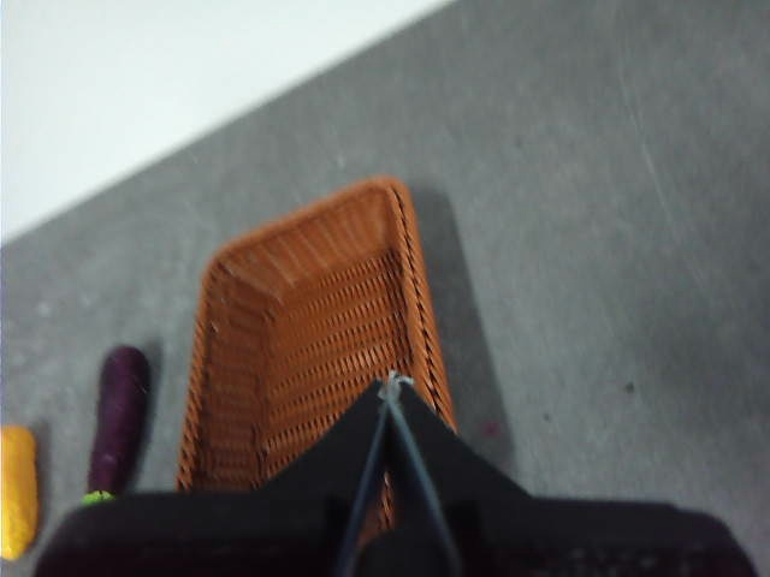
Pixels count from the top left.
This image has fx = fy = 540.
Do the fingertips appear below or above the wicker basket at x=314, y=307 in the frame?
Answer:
below
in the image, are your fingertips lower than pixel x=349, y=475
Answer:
no
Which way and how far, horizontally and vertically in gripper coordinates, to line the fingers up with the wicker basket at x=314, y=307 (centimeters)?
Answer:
left 6.7 cm / down 11.0 cm
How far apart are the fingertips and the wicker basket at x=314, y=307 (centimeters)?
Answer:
~33.2 cm
